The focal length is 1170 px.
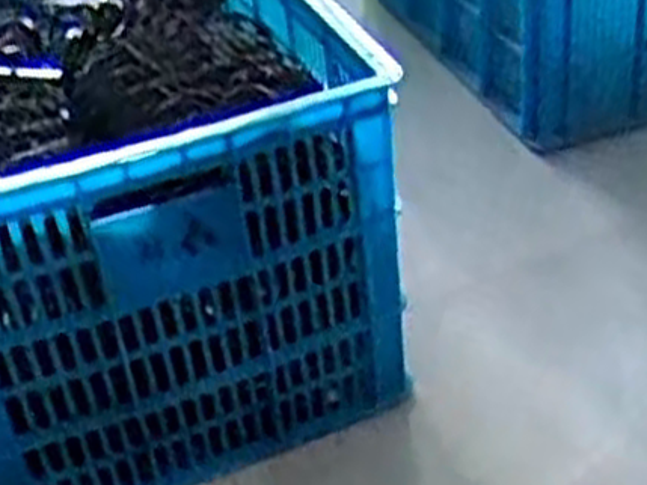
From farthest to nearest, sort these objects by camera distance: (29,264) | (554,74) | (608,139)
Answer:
(554,74) → (608,139) → (29,264)

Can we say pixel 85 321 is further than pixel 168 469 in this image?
No

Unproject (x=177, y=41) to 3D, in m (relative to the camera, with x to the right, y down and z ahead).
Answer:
(-0.144, -0.201, 1.210)

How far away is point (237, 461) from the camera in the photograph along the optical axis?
4.039 ft

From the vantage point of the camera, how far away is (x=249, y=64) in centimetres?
115.0

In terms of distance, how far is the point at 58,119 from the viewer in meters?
1.135

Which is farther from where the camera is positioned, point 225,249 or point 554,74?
point 554,74

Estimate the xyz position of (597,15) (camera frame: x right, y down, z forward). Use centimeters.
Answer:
(55.0, -45.8, 232.1)

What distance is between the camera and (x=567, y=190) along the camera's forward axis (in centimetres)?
204.3

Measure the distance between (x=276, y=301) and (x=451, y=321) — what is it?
383 millimetres

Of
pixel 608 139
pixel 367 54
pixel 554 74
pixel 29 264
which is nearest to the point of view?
pixel 29 264

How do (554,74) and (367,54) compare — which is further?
(554,74)

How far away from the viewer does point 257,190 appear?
1052mm

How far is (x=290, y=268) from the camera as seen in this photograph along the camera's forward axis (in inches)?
44.02

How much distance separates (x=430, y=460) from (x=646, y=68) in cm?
128.9

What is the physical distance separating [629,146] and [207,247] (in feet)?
3.958

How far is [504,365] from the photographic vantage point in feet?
4.865

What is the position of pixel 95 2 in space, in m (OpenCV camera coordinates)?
(-0.245, -0.262, 1.334)

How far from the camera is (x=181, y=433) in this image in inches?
46.43

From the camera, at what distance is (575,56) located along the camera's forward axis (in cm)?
228.4

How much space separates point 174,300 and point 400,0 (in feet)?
5.626

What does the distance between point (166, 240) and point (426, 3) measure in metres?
1.622

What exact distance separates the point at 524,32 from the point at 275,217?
136.6 cm
